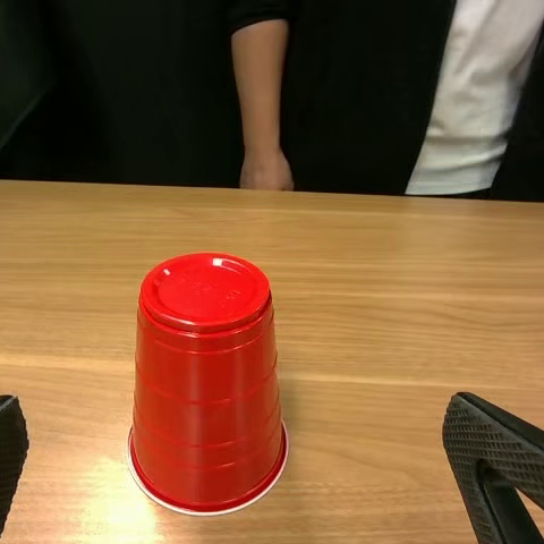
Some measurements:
The cup at (x=207, y=439) is approximately 2.7 inches in width.
The z-distance from the camera to the cup at (x=207, y=439) is 8.1 inches.
The estimate for the length of the cup at (x=207, y=439) is 5.3 inches.
